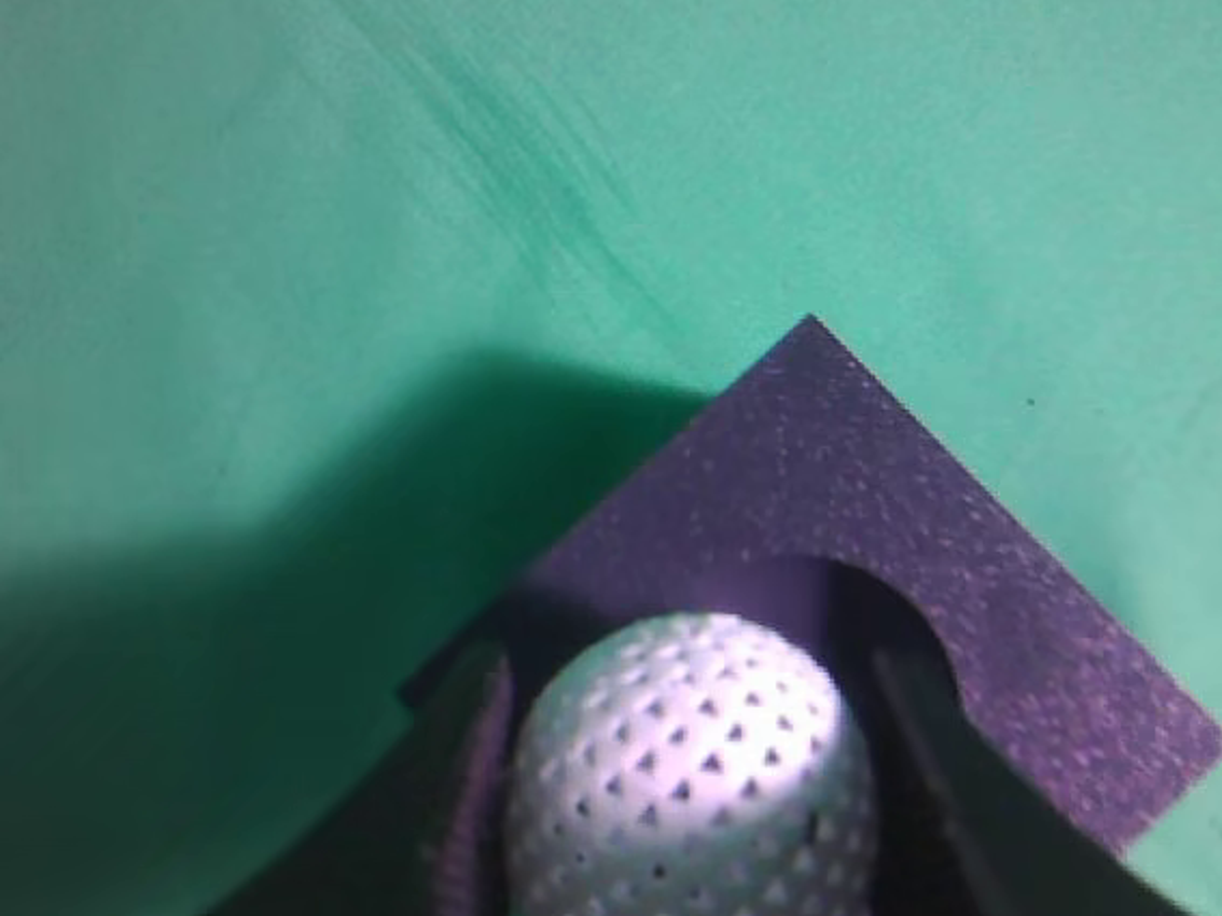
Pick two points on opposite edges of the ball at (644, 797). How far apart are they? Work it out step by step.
Real size: about 3.4 cm
Endpoints: (511, 797), (873, 797)
Size in the image = 873 - 511 = 362 px
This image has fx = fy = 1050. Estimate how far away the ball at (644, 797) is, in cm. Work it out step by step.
Depth = focal length * real size / size in the image = 1050 * 3.4 / 362 = 9.9 cm
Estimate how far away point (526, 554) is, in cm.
24.1
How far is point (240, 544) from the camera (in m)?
0.248
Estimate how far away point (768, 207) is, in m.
0.253
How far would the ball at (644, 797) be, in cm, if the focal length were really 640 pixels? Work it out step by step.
Depth = focal length * real size / size in the image = 640 * 3.4 / 362 = 6.0 cm
